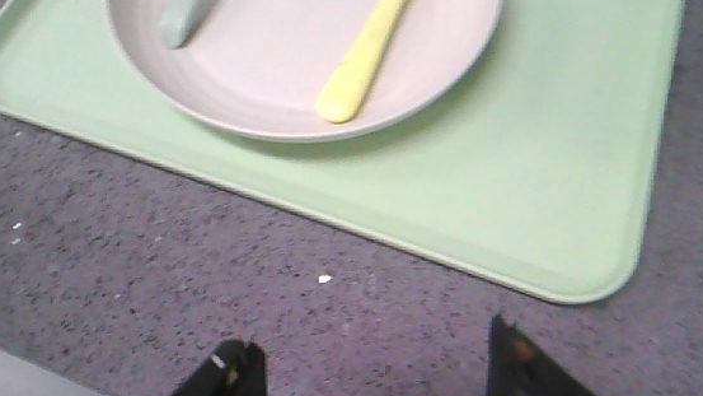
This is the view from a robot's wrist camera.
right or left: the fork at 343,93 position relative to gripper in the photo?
left
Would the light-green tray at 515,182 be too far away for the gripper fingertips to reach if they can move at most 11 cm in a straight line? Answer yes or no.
yes
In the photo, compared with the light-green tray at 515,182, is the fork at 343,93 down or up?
up
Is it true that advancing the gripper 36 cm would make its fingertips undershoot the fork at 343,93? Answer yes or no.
no
